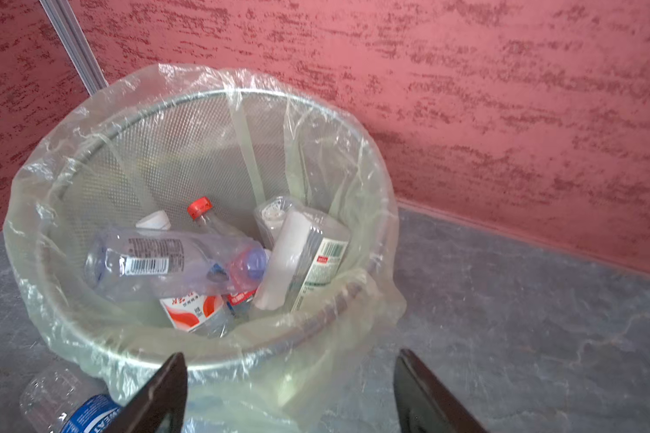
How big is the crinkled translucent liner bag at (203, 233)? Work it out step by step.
Real size ≈ 29.9 cm
Edges: (61, 121), (362, 359)
Size in the image = √((362 − 61)² + (359 − 121)²) = 384 px
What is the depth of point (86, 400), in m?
0.335
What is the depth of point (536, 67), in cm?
36.5
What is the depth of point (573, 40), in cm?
33.6
